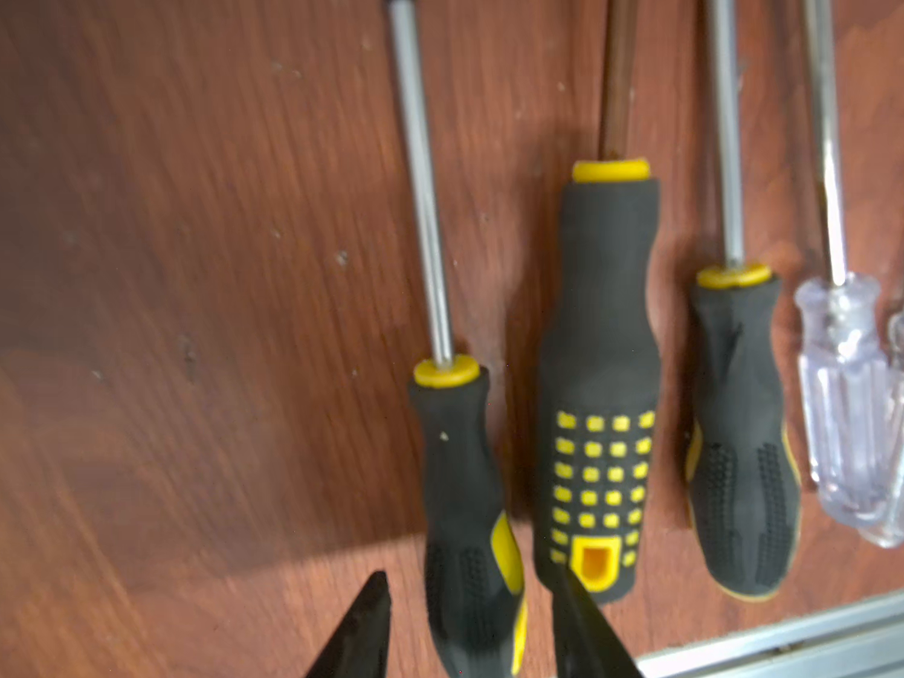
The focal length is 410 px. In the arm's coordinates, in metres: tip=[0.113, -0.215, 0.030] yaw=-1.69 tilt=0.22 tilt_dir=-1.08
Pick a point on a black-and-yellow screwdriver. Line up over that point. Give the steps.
Black-and-yellow screwdriver: at (598, 353)
Where the gripper would land: (476, 577)
Offset right in the picture ~ 0.025 m
Offset up in the picture ~ 0.051 m
Picture right, in the arm's axes = (cos(yaw), sin(yaw)) = (cos(-1.69), sin(-1.69)) = (-0.119, -0.993)
Picture up, in the arm's axes = (-sin(yaw), cos(yaw)) = (0.993, -0.119)
Move = offset right * picture right + offset up * picture up = 0.025 * (-0.119, -0.993) + 0.051 * (0.993, -0.119) = (0.048, -0.031) m
Target = tip + move = (0.113, -0.215) + (0.048, -0.031) = (0.161, -0.246) m
Distance to move = sqrt(0.048**2 + (-0.031)**2) = 0.057 m
Lined up before moving (within 0.02 m)? 0.057 >= 0.02, so no
